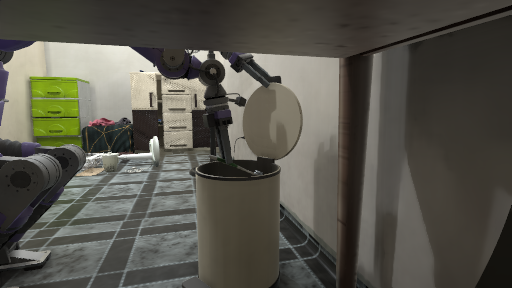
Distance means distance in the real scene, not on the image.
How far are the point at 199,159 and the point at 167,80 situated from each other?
977mm

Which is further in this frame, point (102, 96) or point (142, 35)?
point (102, 96)

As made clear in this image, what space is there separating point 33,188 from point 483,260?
0.933m

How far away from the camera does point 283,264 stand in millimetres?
899

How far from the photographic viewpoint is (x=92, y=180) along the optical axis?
6.463 ft

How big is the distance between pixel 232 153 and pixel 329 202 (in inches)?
68.39

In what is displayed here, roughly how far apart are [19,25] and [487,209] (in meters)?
0.736

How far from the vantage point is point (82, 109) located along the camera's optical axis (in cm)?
301.3

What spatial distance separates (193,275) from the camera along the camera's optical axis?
2.756 feet

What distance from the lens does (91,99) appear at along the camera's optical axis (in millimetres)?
3319

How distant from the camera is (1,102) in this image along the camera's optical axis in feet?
2.784

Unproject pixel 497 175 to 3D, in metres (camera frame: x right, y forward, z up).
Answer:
(0.363, 0.404, -0.047)

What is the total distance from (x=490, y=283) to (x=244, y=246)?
2.377 feet

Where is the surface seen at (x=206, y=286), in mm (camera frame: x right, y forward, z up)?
(-132, 720, -381)

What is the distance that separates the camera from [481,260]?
1.412ft

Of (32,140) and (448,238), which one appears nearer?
(448,238)

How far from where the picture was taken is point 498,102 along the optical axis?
400 millimetres

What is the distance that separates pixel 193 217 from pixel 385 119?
98.8cm

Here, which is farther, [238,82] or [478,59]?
[238,82]

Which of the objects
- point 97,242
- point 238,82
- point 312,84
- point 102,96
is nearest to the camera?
point 312,84

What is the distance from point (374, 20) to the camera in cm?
35.0

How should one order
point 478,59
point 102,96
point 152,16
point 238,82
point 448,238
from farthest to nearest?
point 102,96 → point 238,82 → point 448,238 → point 478,59 → point 152,16

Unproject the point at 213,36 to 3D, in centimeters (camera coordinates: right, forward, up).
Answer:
(-6.7, 42.6, 17.0)
